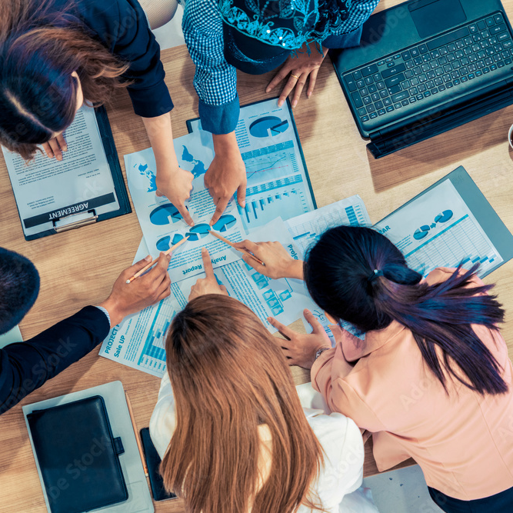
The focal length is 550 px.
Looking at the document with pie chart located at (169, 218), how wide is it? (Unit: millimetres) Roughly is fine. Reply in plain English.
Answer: Around 203 millimetres, I'd say.
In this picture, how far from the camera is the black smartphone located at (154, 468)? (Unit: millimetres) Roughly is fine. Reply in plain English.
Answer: Approximately 1121 millimetres.
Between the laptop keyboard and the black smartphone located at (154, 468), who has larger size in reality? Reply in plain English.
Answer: the laptop keyboard
